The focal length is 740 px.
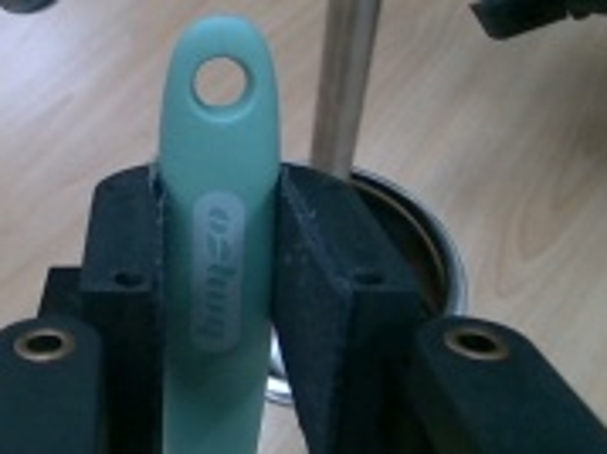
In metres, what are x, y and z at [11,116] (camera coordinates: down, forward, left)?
(-0.069, 0.435, 0.183)

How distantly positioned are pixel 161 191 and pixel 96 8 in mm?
446

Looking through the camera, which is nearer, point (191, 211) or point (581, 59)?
point (191, 211)

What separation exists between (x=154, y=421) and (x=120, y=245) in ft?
0.07

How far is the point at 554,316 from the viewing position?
1.263 feet

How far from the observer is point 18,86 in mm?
452

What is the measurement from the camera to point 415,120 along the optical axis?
0.46 meters

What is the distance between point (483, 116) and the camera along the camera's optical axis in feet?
1.52

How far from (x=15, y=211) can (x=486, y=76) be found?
0.30 meters

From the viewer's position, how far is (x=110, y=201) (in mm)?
95

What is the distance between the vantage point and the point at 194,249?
0.11m

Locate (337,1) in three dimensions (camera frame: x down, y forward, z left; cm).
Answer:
(-7.9, 26.2, -1.1)

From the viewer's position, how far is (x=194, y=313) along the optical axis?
11.2cm

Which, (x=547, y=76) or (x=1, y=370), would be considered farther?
(x=547, y=76)

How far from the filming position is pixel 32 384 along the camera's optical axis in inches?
2.46

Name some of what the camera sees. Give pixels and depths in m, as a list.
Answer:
- mint-green spatula [215, 289]: 0.110 m

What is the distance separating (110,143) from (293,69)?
5.11 inches

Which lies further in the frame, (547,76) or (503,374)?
(547,76)
